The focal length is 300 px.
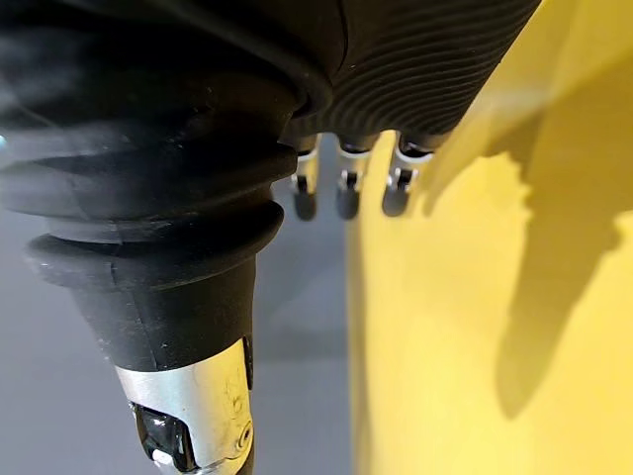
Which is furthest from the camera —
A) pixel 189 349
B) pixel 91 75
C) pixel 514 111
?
pixel 514 111

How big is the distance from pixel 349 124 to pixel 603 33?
6.2 centimetres

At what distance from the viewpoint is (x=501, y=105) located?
10.2 cm

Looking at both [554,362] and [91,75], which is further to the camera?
[554,362]

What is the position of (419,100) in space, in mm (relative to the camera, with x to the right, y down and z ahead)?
(28, -38, 75)

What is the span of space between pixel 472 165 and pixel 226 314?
0.113 m

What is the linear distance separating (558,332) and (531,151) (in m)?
0.053

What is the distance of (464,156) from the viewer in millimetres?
126

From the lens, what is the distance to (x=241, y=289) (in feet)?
0.219

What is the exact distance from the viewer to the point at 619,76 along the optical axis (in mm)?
62

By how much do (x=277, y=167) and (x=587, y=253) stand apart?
0.254 ft

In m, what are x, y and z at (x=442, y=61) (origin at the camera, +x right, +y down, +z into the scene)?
(0.028, -0.041, 0.063)

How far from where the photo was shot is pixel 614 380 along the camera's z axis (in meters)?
0.065

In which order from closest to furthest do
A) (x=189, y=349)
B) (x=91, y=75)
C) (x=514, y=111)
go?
(x=91, y=75), (x=189, y=349), (x=514, y=111)

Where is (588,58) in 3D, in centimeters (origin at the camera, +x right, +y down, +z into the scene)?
(6.8, -4.7, 6.9)

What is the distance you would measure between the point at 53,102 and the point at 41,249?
0.089 ft

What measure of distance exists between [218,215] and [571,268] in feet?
0.289

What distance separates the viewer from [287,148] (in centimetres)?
6.5

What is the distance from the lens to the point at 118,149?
0.045 meters

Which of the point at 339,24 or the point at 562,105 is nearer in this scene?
the point at 339,24

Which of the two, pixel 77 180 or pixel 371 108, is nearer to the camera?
pixel 77 180

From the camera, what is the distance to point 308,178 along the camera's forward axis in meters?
0.136

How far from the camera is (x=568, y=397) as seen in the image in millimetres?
76
